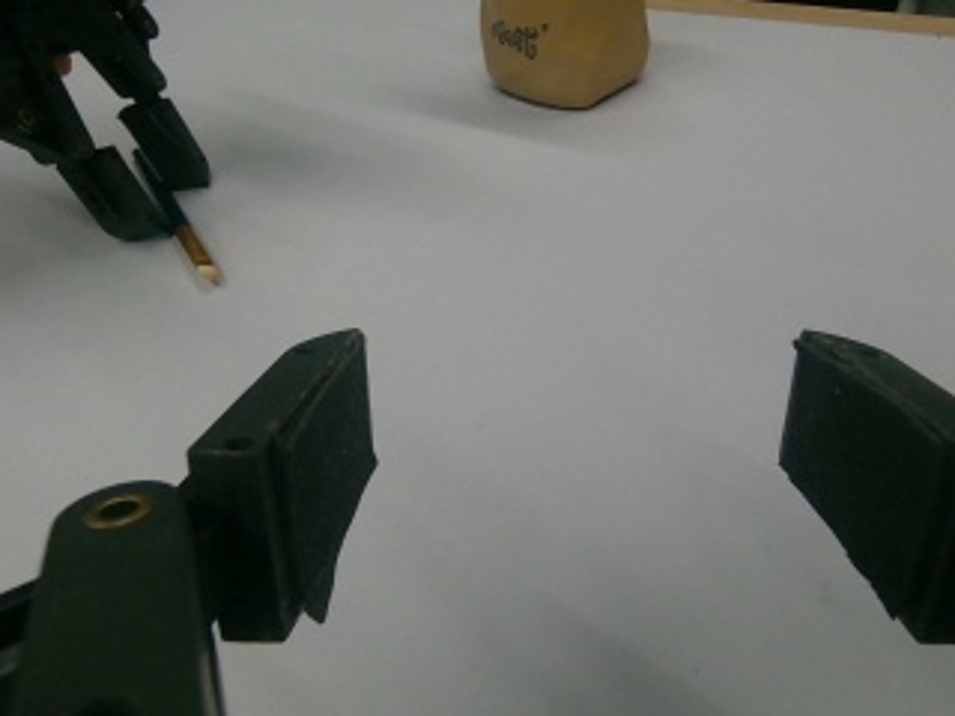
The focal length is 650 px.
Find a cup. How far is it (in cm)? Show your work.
Position in the image: (562, 49)
Edge pixels: (484, 55), (646, 55)
Size in pixels = 646 - 484 = 162 px
Real size: about 8.0 cm
Distance = focal length * real size / size in pixels = 650 * 8.0 / 162 = 32.1 cm
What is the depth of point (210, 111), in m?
0.367
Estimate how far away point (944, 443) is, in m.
0.072
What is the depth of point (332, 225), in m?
0.267
